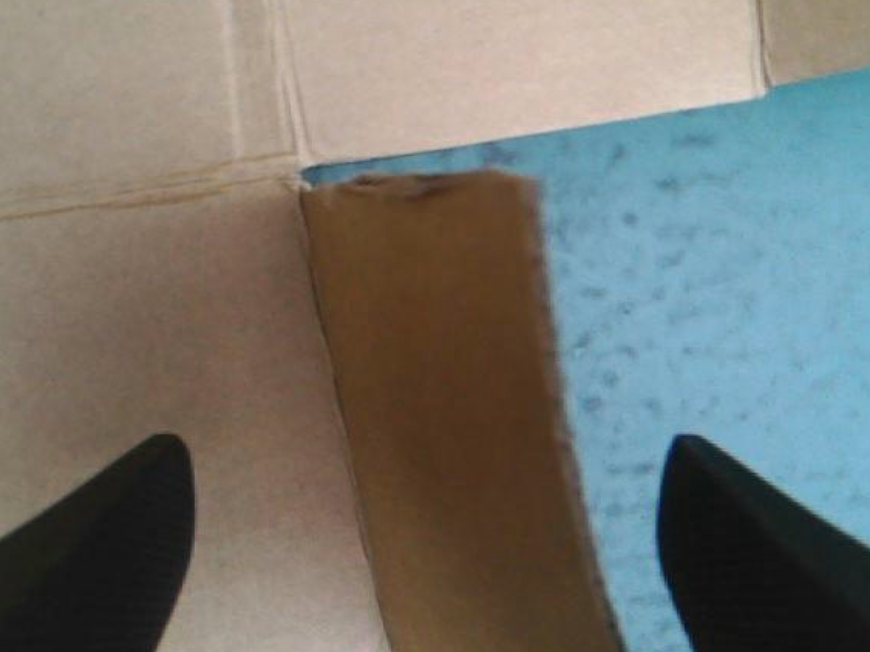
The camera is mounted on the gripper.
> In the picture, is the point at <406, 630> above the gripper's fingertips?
no
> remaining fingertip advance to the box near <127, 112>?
roughly 4.0 centimetres
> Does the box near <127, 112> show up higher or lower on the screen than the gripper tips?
higher
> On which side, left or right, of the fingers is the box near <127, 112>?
left
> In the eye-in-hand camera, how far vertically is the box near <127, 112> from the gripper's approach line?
5.4 centimetres up
